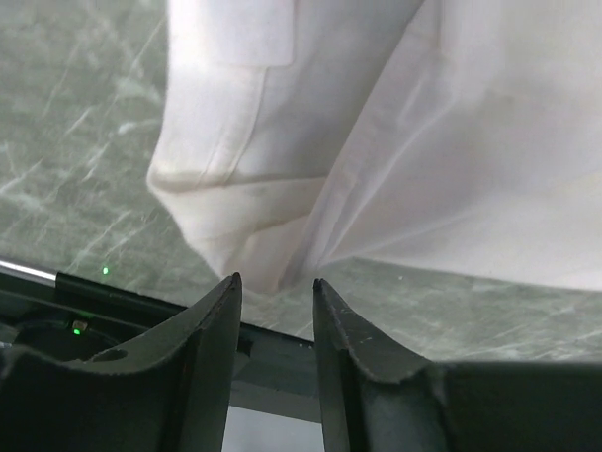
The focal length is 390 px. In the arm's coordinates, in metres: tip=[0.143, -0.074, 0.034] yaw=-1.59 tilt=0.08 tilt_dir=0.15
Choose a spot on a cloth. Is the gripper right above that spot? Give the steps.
Cloth: pixel (430, 134)
Spot straight below the gripper: (280, 228)
Offset right in the image ≈ 0.052 m
Offset up in the image ≈ 0.050 m
Image right, in the arm's axes = (cos(yaw), sin(yaw)) = (cos(-1.59), sin(-1.59)) = (-0.019, -1.000)
Image up, in the arm's axes = (-sin(yaw), cos(yaw)) = (1.000, -0.019)
Move = offset right × image right + offset up × image up = 0.052 × (-0.019, -1.000) + 0.050 × (1.000, -0.019) = (0.049, -0.053) m
Target = tip + move = (0.143, -0.074) + (0.049, -0.053) = (0.192, -0.127) m
Length of the move = √(0.049² + (-0.053)²) = 0.072 m
Lined up (within 0.02 m)? 0.072 ≥ 0.02, so no
